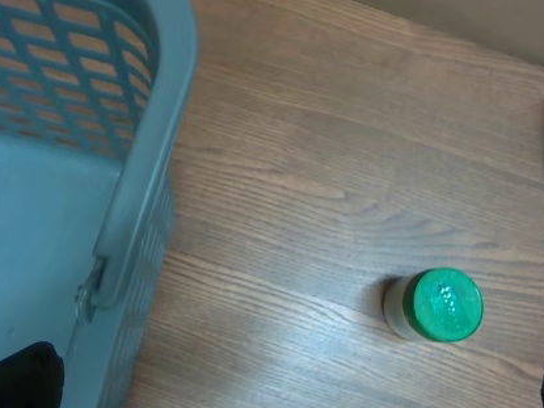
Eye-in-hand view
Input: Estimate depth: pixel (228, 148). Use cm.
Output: 48.4 centimetres.
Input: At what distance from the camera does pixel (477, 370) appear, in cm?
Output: 43.6 centimetres.
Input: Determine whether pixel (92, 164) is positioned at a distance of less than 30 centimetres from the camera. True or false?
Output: False.
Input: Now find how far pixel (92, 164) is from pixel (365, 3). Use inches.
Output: 15.4 inches.
